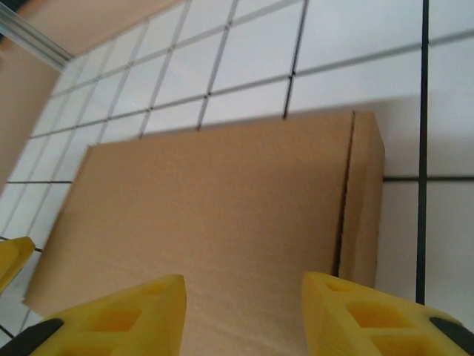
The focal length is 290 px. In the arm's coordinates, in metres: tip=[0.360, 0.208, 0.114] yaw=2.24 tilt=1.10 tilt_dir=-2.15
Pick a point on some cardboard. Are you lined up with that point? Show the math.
Cardboard: pixel (241, 208)
Where the gripper would land if it went straight down: (339, 317)
Offset right in the picture: about -0.031 m
Offset up in the picture: about 0.056 m
Picture right, in the arm's axes = (cos(yaw), sin(yaw)) = (cos(2.24), sin(2.24)) = (-0.620, 0.784)
Picture up, in the arm's axes = (-sin(yaw), cos(yaw)) = (-0.784, -0.620)
Move = offset right * picture right + offset up * picture up = -0.031 * (-0.620, 0.784) + 0.056 * (-0.784, -0.620) = (-0.025, -0.059) m
New position = tip + move = (0.360, 0.208) + (-0.025, -0.059) = (0.335, 0.149) m
Length of the move = sqrt((-0.025)^2 + (-0.059)^2) = 0.064 m
Lined up (within 0.02 m)? 0.064 >= 0.02, so no
